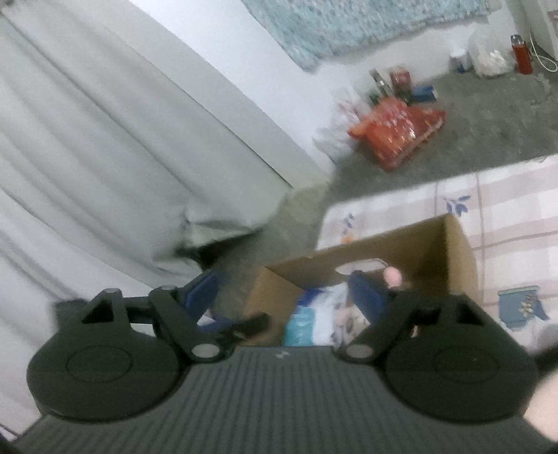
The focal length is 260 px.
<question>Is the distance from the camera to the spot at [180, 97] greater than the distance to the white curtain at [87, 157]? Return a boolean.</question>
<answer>true</answer>
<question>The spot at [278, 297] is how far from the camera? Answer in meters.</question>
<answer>about 0.381 m</answer>
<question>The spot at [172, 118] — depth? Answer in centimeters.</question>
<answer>about 119.5 cm</answer>
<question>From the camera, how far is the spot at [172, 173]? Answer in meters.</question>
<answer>about 1.276 m</answer>
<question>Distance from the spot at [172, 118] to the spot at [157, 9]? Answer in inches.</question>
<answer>about 23.8 in</answer>
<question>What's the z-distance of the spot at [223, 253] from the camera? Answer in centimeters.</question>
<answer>about 176.5 cm</answer>
